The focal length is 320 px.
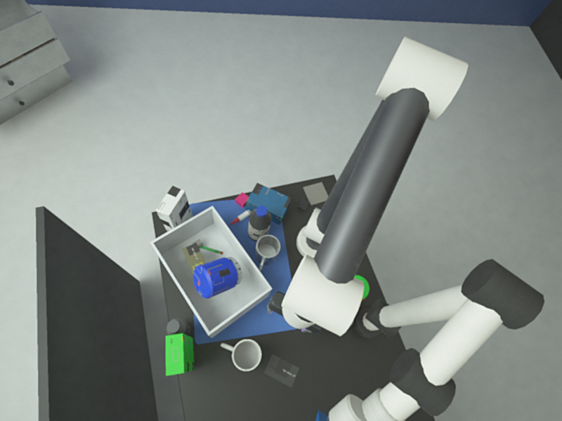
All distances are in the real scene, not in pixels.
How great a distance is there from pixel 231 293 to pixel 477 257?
5.758 feet

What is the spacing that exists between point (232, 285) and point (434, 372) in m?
0.51

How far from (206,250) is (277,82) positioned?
5.936ft

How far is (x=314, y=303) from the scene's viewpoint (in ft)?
1.53

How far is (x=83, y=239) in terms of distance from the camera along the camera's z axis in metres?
1.09

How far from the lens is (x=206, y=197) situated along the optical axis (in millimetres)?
1990

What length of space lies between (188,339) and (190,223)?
0.32m

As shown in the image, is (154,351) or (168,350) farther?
(154,351)

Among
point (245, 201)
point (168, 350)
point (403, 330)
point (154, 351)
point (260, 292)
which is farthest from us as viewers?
point (403, 330)

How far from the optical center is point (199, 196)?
6.516ft

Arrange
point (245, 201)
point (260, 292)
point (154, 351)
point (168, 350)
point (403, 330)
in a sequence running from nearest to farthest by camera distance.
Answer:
1. point (168, 350)
2. point (260, 292)
3. point (245, 201)
4. point (154, 351)
5. point (403, 330)

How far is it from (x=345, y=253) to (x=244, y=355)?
596 mm

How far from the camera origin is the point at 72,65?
227.9 cm

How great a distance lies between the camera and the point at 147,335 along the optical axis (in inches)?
64.53

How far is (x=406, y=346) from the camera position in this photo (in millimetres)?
1773

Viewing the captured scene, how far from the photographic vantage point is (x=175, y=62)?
2.41m

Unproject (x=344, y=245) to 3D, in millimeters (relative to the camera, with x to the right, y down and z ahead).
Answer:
(93, 51, 473)

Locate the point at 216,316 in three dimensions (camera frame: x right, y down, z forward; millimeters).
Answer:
(-188, 311, 949)

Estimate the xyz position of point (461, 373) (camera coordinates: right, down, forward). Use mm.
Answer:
(975, 880, 1750)

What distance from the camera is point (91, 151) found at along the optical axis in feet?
6.63

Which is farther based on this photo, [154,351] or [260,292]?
[154,351]

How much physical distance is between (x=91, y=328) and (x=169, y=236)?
1.302 feet
